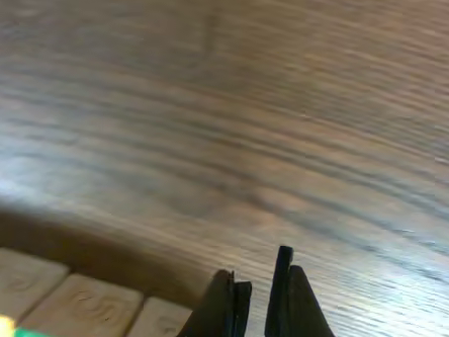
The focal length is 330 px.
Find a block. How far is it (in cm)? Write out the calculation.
Pixel: (84, 315)
Edges: (44, 300), (130, 324)
Size in pixels = √((130 − 44)² + (324 − 300)²) = 89 px
True size ≈ 3.0 cm
Depth = focal length × true size / size in pixels = 330 × 3.0 / 89 = 11.1 cm
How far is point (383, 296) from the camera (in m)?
0.12
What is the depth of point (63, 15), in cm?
10.3
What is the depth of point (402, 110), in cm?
10.2
